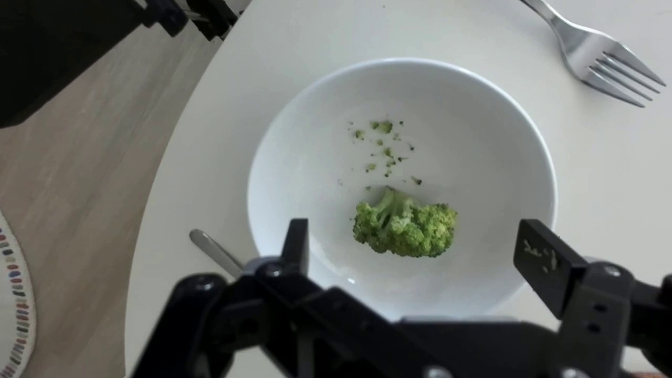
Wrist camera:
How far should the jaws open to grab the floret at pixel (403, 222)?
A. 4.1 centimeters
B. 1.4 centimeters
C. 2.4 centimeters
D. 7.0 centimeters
A
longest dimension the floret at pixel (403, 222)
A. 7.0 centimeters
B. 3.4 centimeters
A
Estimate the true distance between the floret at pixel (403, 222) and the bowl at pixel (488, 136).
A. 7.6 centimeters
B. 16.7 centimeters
A
